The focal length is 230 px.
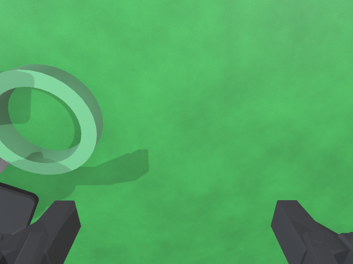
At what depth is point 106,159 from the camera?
249mm

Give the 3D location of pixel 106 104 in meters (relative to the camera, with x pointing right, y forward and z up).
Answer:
(-0.068, 0.220, 0.027)

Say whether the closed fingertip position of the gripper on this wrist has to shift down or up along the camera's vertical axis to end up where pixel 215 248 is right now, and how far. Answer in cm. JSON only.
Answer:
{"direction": "down", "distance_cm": 12.7}

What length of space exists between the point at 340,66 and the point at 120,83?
208mm

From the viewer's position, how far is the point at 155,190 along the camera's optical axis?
0.272m

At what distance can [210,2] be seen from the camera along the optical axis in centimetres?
18.5

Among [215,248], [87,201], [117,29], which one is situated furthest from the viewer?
[215,248]

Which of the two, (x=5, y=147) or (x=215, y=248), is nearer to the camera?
(x=5, y=147)

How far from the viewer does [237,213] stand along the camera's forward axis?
0.297 m

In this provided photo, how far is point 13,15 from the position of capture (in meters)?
0.183

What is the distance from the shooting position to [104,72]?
0.207 metres

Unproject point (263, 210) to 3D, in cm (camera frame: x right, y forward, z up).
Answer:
(11.4, 29.7, -10.4)

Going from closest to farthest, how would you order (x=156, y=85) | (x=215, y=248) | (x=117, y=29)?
(x=117, y=29) → (x=156, y=85) → (x=215, y=248)

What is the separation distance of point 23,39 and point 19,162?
113 millimetres

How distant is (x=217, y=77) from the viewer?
0.701 ft

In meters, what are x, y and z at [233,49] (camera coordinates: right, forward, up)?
(0.051, 0.203, 0.074)

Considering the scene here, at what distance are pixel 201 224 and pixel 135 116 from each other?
17.5cm

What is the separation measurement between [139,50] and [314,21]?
15.4 centimetres

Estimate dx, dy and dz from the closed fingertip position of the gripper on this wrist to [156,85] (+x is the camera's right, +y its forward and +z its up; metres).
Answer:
(-0.019, 0.101, 0.085)

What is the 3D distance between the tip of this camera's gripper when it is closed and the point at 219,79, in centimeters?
14.2

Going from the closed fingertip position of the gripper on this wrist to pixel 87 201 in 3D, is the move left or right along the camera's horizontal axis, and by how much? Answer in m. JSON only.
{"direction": "left", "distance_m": 0.108}

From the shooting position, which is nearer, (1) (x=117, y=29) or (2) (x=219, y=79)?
(1) (x=117, y=29)

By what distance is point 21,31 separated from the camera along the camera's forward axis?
188 mm

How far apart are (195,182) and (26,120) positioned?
19.2 cm

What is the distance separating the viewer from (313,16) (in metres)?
0.194

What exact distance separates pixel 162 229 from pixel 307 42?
0.273 m

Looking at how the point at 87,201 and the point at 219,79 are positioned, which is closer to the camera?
the point at 219,79
